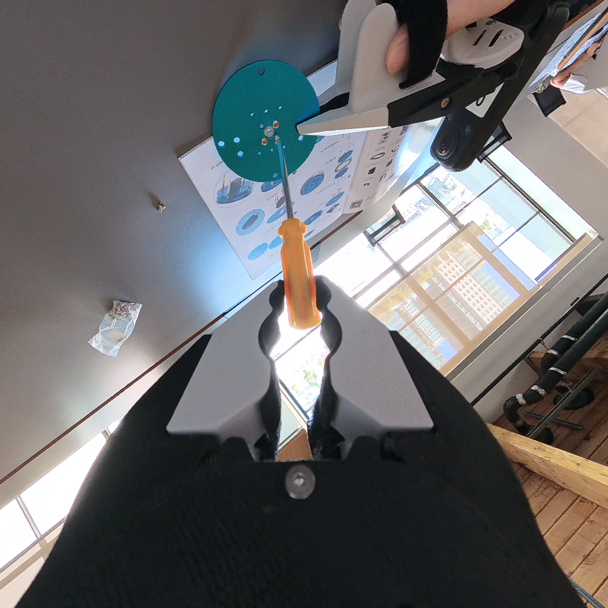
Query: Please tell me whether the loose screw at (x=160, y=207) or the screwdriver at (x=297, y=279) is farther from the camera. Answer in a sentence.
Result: As for the loose screw at (x=160, y=207) and the screwdriver at (x=297, y=279), the farther away is the loose screw.
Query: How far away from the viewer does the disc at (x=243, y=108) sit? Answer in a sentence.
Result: The z-distance from the camera to the disc at (x=243, y=108) is 16.8 centimeters.
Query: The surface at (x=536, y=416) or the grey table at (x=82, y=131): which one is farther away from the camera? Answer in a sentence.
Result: Of the surface at (x=536, y=416) and the grey table at (x=82, y=131), the one with the larger depth is the surface at (x=536, y=416).
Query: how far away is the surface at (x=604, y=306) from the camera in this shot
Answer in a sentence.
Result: The surface at (x=604, y=306) is at a depth of 278.9 centimeters.
